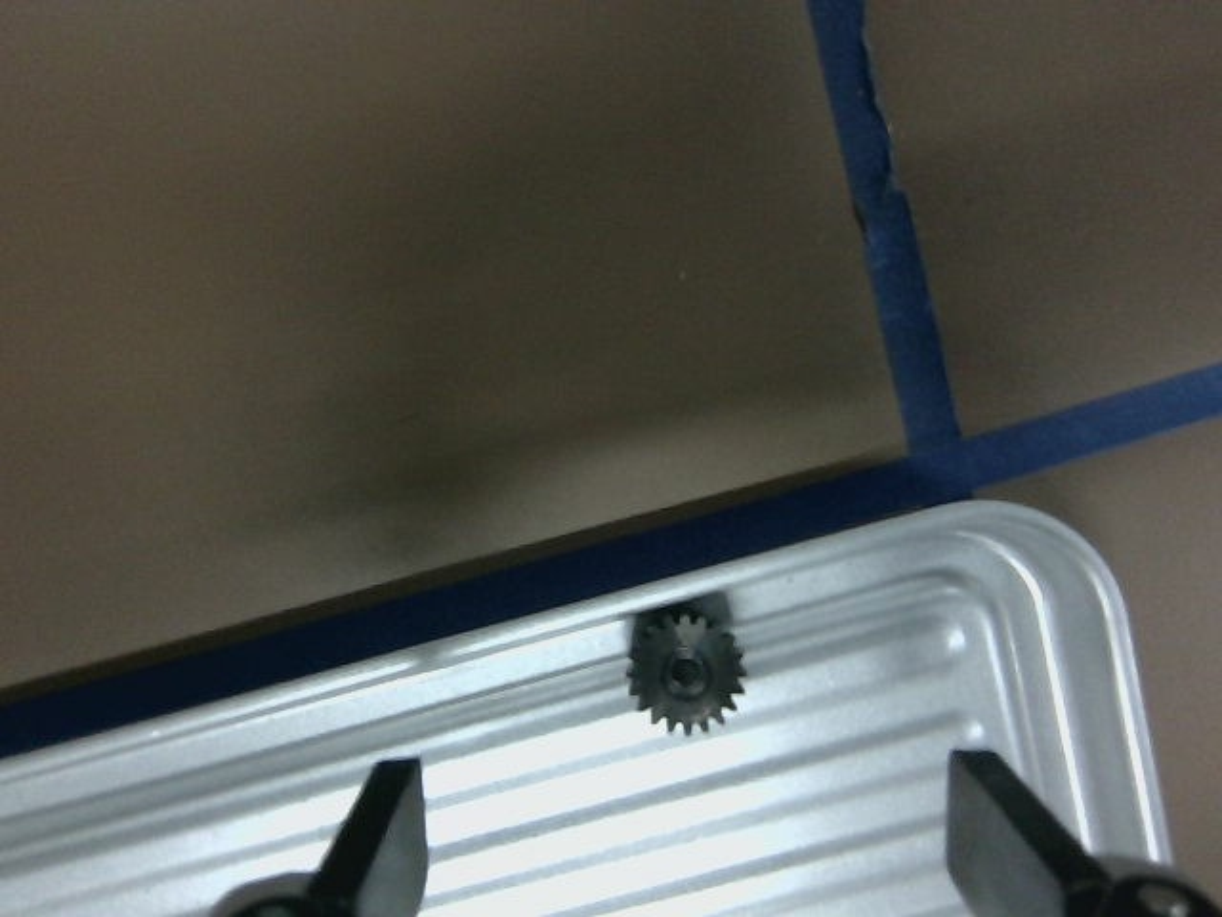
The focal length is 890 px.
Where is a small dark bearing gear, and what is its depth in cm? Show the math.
Location: (684, 673)
Opposite edges: (680, 722), (693, 610)
Span in the image = √((693 − 680)² + (722 − 610)²) = 113 px
Physical span ≈ 2.0 cm
Depth = focal length × physical span / span in the image = 890 × 2.0 / 113 = 15.8 cm
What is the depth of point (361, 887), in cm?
11.1
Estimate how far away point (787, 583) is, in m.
0.165
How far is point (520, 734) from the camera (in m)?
0.172
